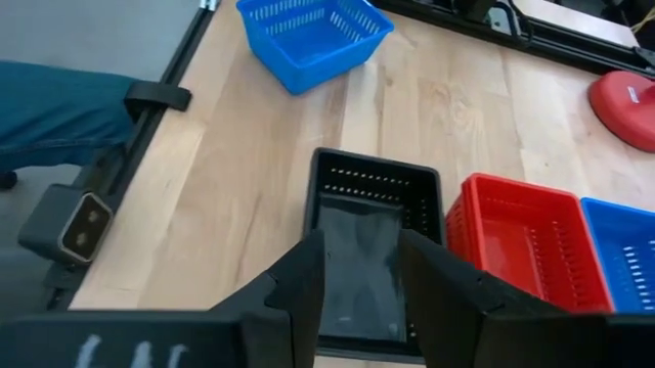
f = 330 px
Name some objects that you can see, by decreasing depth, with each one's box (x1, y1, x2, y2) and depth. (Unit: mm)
1. red round object: [588, 71, 655, 152]; 481 mm
2. blue plastic basket: [236, 0, 393, 94]; 426 mm
3. blue plastic basket: [581, 198, 655, 313]; 356 mm
4. red plastic basket: [446, 174, 612, 312]; 333 mm
5. black plastic basket: [303, 148, 446, 364]; 322 mm

